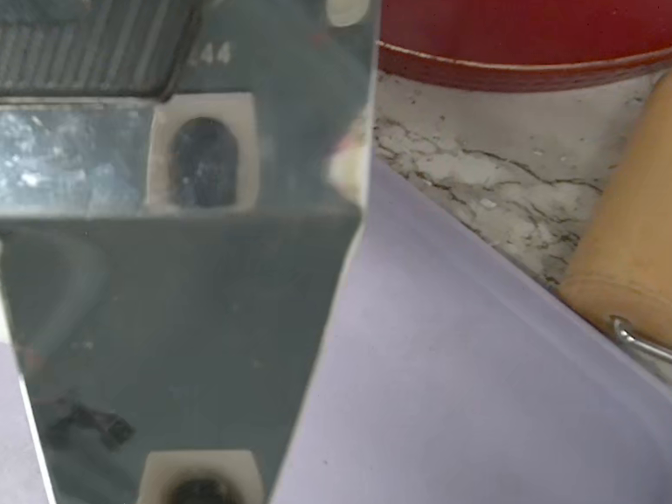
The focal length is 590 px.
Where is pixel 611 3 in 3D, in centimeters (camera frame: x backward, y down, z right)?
(-31.8, -10.4, 11.4)

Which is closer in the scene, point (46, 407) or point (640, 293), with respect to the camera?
point (46, 407)

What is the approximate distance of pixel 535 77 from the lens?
28.2 centimetres

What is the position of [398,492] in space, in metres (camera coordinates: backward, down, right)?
(-0.238, 0.084, 0.020)

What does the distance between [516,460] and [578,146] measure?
0.128m

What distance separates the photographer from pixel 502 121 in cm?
29.9

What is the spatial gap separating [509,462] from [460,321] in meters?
0.051

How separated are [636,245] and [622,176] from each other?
0.099ft

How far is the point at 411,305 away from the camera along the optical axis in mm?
263

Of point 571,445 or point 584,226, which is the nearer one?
point 571,445

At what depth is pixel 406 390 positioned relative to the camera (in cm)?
25.1

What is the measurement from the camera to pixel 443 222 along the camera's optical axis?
0.268 meters

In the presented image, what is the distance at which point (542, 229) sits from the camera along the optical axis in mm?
282

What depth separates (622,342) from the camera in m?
0.264

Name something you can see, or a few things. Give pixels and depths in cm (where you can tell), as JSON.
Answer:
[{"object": "mirror-bright metal scraper", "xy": [171, 332]}, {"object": "wooden roller", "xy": [669, 196], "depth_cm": 24.7}]

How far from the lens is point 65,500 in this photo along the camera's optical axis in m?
0.076

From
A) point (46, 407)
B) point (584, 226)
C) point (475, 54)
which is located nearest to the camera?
point (46, 407)

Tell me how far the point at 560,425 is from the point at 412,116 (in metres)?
0.135
